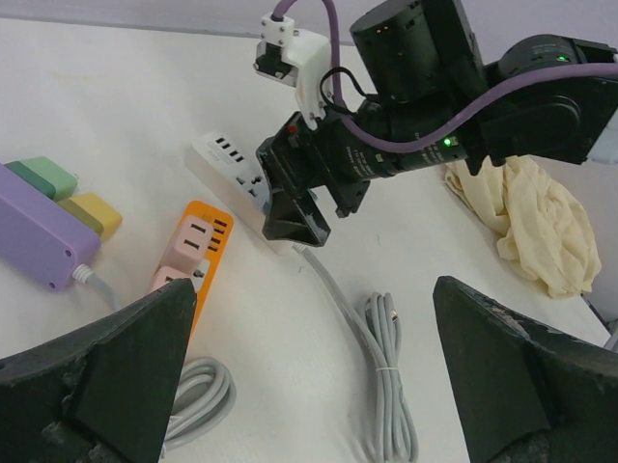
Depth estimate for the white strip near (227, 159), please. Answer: ~466 mm.
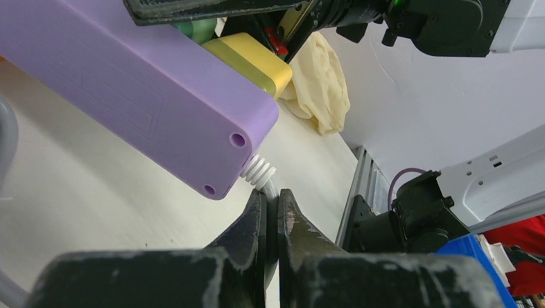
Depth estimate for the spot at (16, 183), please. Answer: ~173 mm.
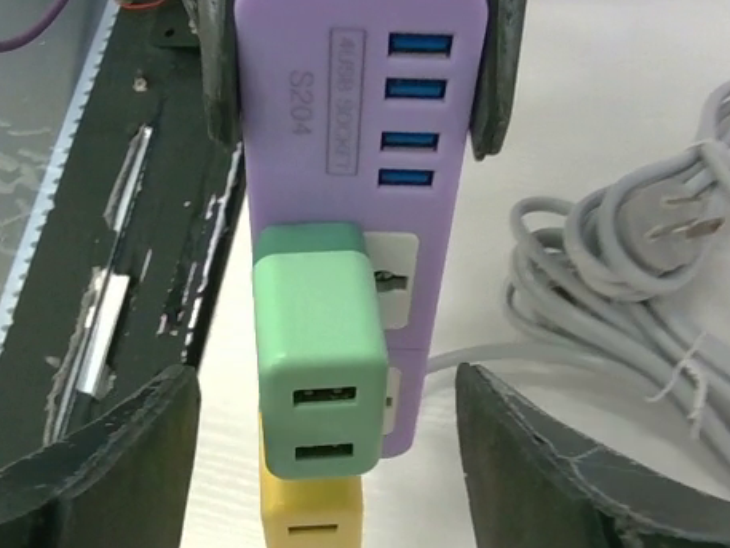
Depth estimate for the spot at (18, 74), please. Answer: ~471 mm.
